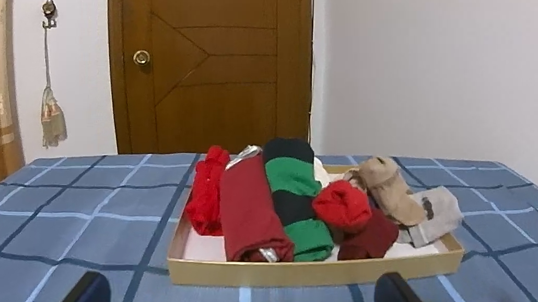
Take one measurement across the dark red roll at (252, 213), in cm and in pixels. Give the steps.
True size ≈ 5.7 cm
Edge pixels: (220, 225), (273, 207)
Apparent size = √((273 - 220)² + (225 - 207)²) = 56 px
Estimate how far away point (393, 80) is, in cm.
102.8
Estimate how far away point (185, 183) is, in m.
0.512
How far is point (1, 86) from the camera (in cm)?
94.6
